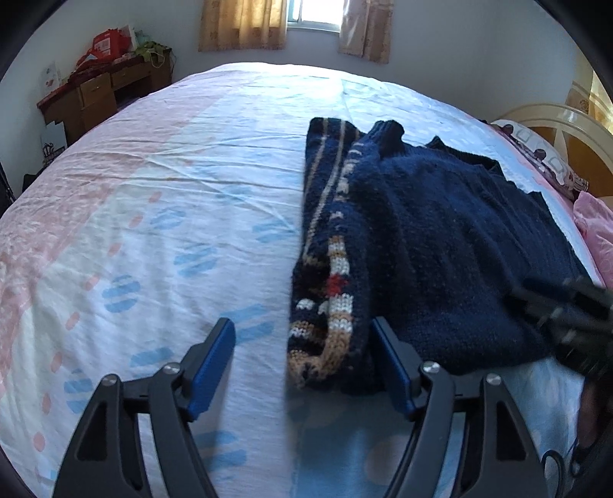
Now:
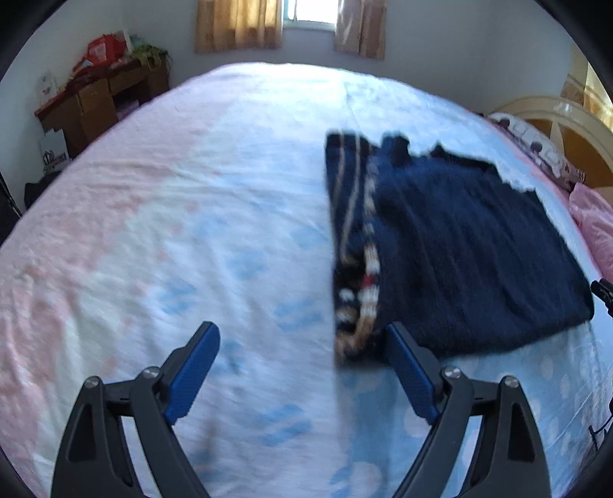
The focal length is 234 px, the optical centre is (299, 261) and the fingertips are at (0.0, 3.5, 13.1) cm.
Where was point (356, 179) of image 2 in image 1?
[335, 167]
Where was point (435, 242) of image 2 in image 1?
[423, 234]
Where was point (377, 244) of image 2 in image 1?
[346, 237]
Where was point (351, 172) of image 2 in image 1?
[330, 161]
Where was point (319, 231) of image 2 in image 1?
[286, 226]
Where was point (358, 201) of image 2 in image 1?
[332, 190]
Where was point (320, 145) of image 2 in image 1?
[304, 135]
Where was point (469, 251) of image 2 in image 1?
[467, 246]
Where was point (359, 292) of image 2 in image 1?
[322, 301]
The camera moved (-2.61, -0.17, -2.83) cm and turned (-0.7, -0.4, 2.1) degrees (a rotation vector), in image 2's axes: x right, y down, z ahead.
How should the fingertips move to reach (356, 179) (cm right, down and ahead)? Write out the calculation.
In image 1: (335, 167)
Lens distortion: too large to triangulate
Depth: about 21.5 cm
Right of the camera: about 5.6 cm
Down from the camera: about -8.0 cm
Offset = (right, down, depth) - fingertips = (5.6, -8.0, 21.5) - (0.0, 3.5, 13.1) = (5.6, -11.5, 8.4) cm
Between the fingers? no
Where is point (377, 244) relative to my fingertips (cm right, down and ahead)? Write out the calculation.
In image 1: (346, 237)
Lens distortion: too large to triangulate
Depth: about 15.5 cm
Right of the camera: about 5.4 cm
Down from the camera: about -1.2 cm
Offset = (right, down, depth) - fingertips = (5.4, -1.2, 15.5) - (0.0, 3.5, 13.1) = (5.4, -4.7, 2.4) cm
Between the fingers? no
